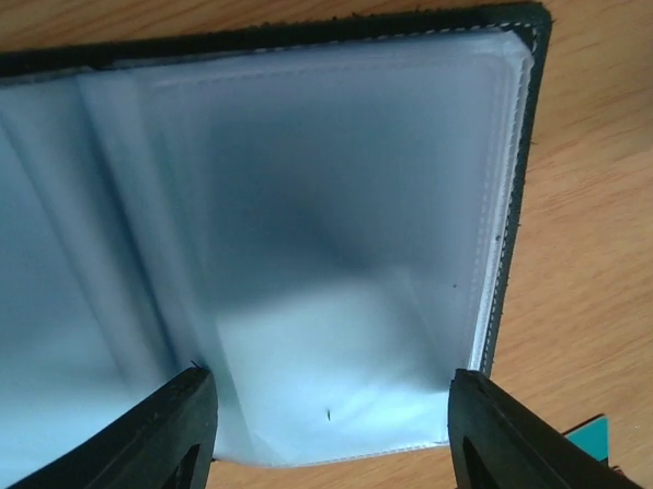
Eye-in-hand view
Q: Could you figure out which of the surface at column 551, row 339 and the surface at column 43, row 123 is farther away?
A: the surface at column 551, row 339
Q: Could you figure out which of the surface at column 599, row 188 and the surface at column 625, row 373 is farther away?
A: the surface at column 625, row 373
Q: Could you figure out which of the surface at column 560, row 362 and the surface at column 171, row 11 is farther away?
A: the surface at column 560, row 362
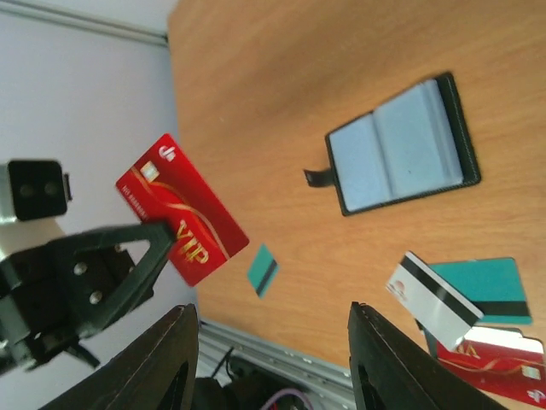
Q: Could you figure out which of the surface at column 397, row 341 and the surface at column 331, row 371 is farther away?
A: the surface at column 331, row 371
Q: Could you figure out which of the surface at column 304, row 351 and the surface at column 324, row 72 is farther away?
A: the surface at column 304, row 351
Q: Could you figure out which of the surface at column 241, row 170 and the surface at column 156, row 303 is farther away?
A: the surface at column 156, row 303
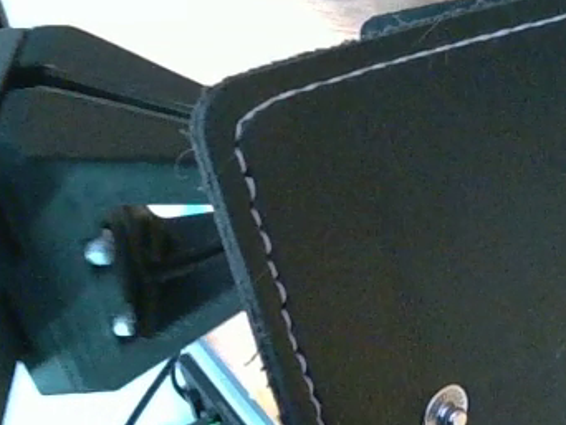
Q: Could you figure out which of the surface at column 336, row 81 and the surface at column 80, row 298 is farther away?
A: the surface at column 80, row 298
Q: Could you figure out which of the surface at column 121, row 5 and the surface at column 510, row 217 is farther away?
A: the surface at column 121, row 5
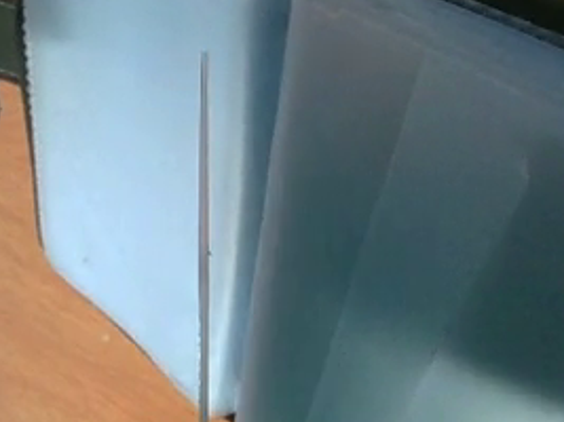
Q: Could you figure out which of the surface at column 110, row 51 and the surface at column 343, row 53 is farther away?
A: the surface at column 110, row 51
